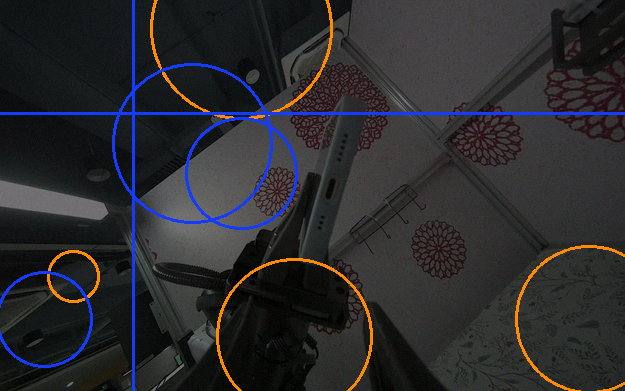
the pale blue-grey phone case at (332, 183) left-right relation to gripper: Right
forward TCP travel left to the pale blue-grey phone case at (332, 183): 0.8 in
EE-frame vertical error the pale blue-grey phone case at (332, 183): Up by 2.0 in
